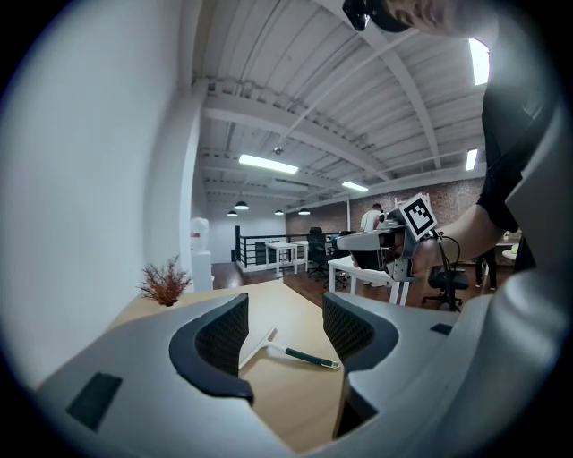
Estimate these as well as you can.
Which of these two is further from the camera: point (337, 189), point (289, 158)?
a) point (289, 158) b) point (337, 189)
b) point (337, 189)
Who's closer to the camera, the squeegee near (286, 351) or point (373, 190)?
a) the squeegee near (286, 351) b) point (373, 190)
a) the squeegee near (286, 351)
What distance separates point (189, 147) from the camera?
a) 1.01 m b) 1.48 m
a) 1.01 m
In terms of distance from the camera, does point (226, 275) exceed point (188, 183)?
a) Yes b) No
a) Yes
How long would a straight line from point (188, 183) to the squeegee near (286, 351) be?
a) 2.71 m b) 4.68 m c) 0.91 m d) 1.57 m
d) 1.57 m
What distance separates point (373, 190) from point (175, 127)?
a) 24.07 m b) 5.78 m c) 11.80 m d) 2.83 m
b) 5.78 m
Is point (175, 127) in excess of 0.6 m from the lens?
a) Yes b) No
a) Yes
